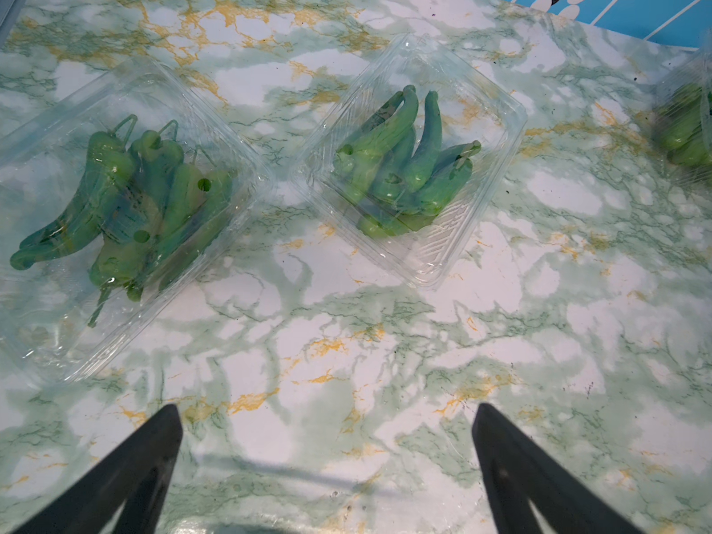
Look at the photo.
Operator: How much does the wrist need to advance for the fingertips to be even with the pepper at [415, 175]?
Robot: 16.9 cm
Operator: how far ahead of the gripper tips is the container at [6, 193] along its axis
Robot: 16.4 cm
Operator: Lining up with the container at [6, 193] — what's the left/right and up/down move for the gripper?
Robot: 24.5 cm left / 2.1 cm up
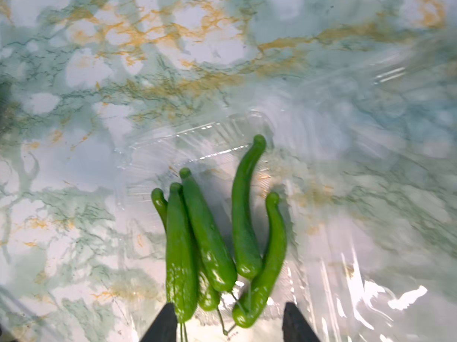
Operator: How much does the wrist need to advance for the fingertips to be even with the small green pepper at [249, 307]?
Robot: 7.1 cm
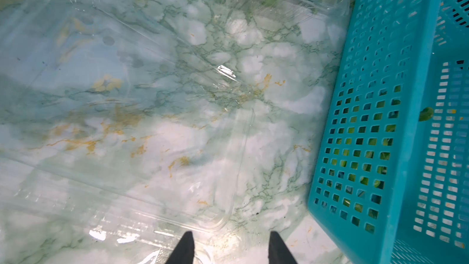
Operator: How much does the wrist need to advance for the fingertips to be even with the container at [90, 127]?
Robot: 7.6 cm
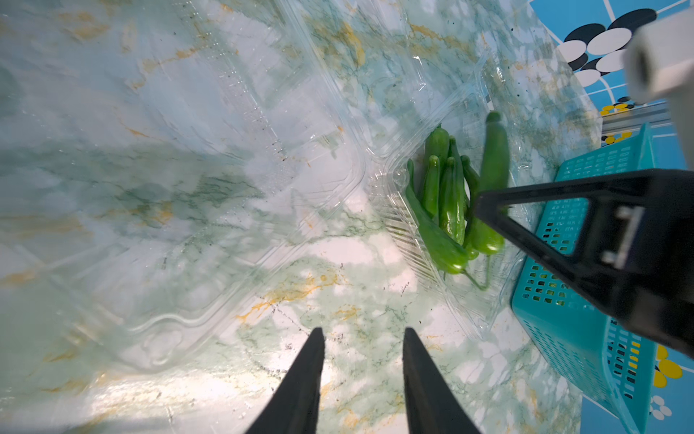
Operator: How much does the wrist need to advance for the fingertips to be even with the teal basket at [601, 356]?
Robot: 8.0 cm
